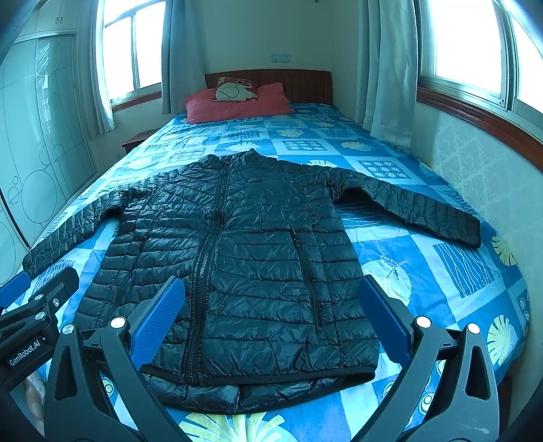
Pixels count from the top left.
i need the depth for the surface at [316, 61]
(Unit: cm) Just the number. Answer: 150.7
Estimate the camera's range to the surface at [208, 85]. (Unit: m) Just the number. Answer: 1.550
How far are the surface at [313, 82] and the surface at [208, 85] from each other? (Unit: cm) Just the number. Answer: 96.1
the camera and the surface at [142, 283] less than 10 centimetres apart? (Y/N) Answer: N.
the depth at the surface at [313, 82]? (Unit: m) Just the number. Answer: 1.596
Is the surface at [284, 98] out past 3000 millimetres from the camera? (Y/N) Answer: N.
